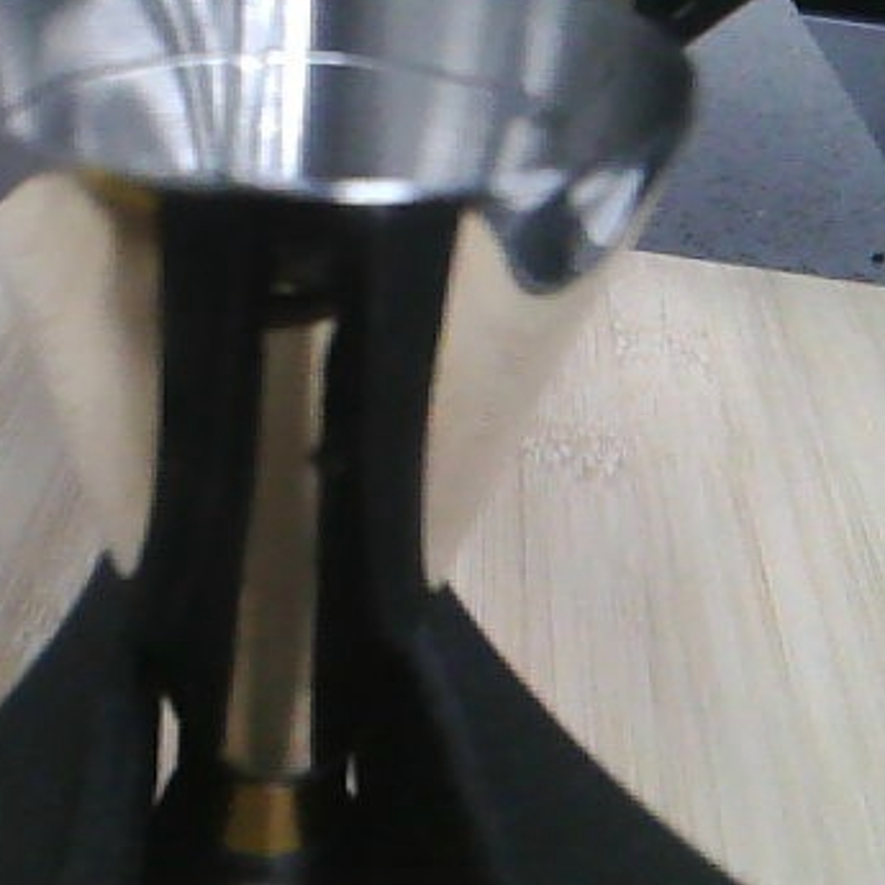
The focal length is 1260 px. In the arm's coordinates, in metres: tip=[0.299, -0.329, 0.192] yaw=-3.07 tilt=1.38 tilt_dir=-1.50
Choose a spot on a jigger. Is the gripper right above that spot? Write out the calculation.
Jigger: pixel (306, 191)
Spot straight below the gripper: below the picture
Error right in the picture ≈ -0.001 m
Error up in the picture ≈ -0.028 m, ignoring height (the point only appears above the landing spot because of the viewpoint)
Picture right, in the arm's axes = (cos(yaw), sin(yaw)) = (cos(-3.07), sin(-3.07)) = (-0.997, -0.072)
Picture up, in the arm's axes = (-sin(yaw), cos(yaw)) = (0.072, -0.997)
Move = error right × picture right + error up × picture up = -0.001 × (-0.997, -0.072) + (-0.028) × (0.072, -0.997) = (-0.001, 0.028) m
New position = tip + move = (0.299, -0.329) + (-0.001, 0.028) = (0.298, -0.301) m
Length of the move = √((-0.001)² + 0.028²) = 0.028 m
Lined up (within 0.02 m)? 0.028 ≥ 0.02, so no
